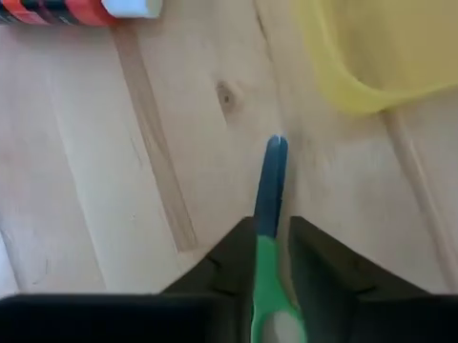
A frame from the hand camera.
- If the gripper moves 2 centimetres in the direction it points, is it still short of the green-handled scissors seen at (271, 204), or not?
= Yep.
